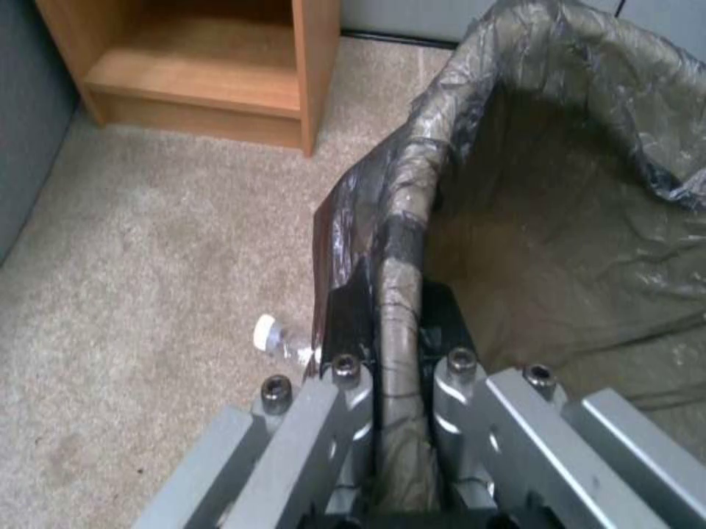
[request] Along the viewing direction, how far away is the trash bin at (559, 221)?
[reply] About 0.192 metres.
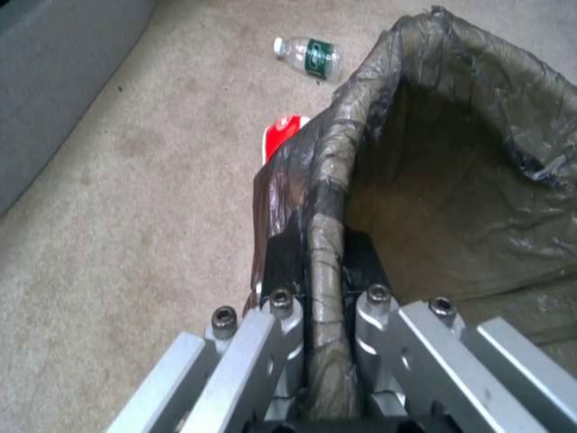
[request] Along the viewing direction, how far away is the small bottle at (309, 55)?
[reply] About 0.720 metres.
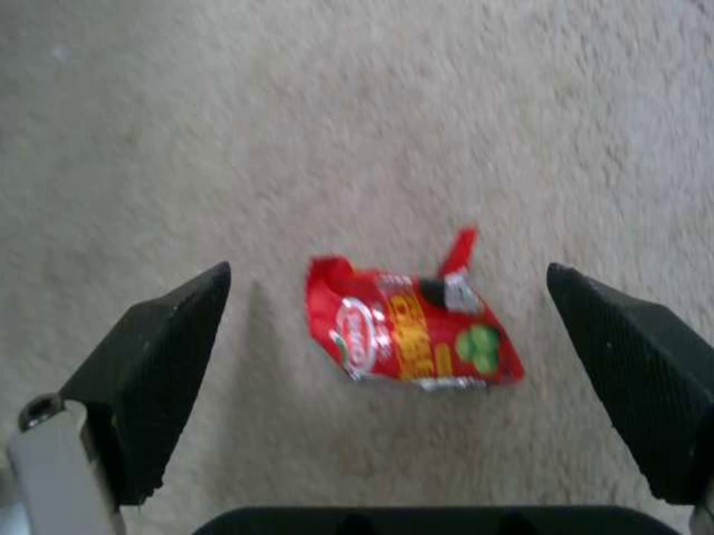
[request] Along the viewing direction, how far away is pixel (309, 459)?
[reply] About 0.128 metres.
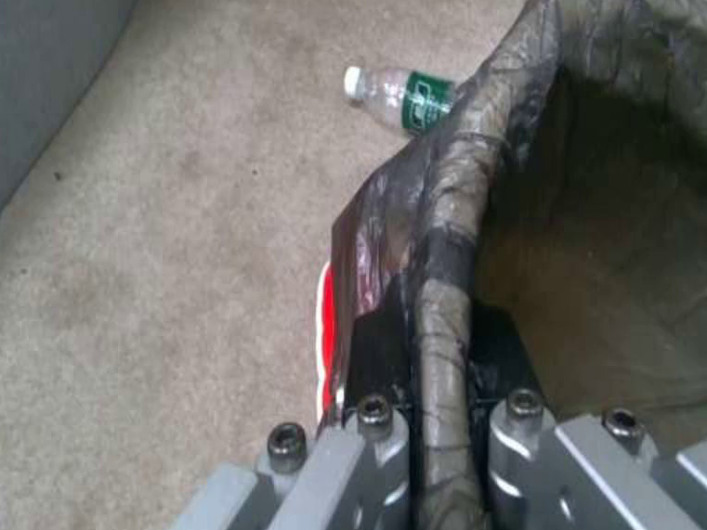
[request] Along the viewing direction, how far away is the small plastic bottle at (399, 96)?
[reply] About 0.613 metres.
